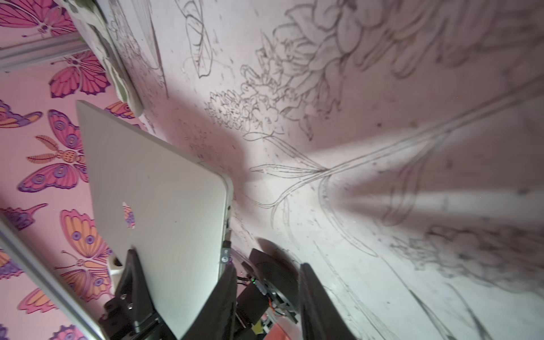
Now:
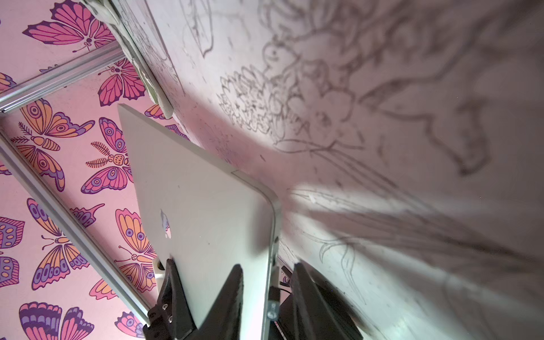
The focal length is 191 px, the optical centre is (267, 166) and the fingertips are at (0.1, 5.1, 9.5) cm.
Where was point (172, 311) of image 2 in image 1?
[132, 298]
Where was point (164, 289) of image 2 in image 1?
[123, 280]
